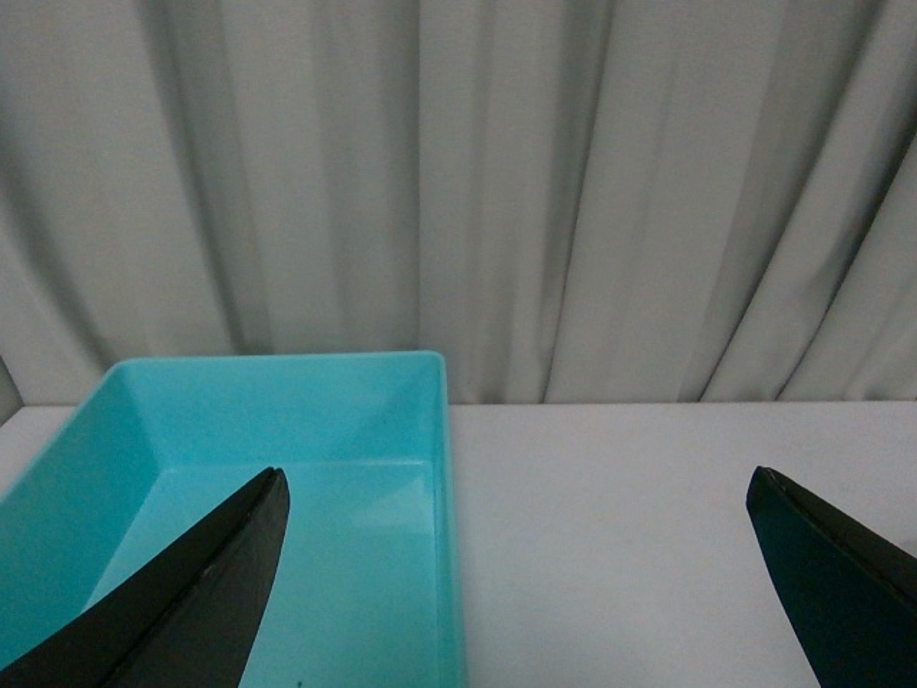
<question>How far is it from the fingertips to the rectangular turquoise plastic bin at 169,433, in millimeters? Number only.</question>
<answer>417</answer>
